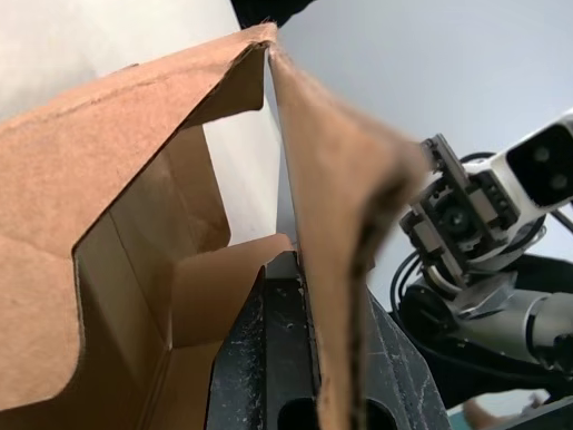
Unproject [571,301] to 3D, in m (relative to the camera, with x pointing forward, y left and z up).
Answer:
(0.350, -0.221, -0.067)

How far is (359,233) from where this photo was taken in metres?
0.054

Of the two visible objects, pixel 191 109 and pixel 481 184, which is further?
pixel 481 184

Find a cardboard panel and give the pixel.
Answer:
(337, 253)

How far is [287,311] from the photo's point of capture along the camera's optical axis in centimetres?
7.1

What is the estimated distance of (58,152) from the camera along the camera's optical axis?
55 millimetres

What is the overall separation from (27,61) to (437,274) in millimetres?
291

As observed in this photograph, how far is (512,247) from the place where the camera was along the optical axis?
290 millimetres

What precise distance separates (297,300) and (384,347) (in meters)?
0.016

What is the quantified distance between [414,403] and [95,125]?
58 mm

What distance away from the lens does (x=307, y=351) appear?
2.58 inches

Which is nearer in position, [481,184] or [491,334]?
[481,184]

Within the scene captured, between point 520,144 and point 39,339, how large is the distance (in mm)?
246

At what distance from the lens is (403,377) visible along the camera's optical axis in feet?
0.214

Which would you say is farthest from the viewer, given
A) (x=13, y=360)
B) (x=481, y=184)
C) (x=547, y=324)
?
(x=547, y=324)

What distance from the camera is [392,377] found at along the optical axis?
2.49 inches

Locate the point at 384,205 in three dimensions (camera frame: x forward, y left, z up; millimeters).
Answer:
(50, -11, 1)

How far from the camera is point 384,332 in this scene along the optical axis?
0.227 ft
